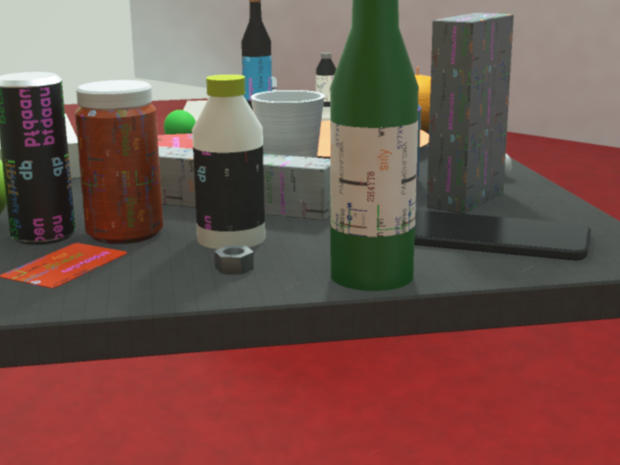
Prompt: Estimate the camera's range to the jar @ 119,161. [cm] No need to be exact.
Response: 71

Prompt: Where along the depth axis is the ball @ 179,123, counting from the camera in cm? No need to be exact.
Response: 108

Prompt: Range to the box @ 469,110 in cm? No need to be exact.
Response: 78

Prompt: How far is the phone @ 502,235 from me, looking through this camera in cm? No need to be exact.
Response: 73

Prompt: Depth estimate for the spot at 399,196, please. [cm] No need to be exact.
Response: 62

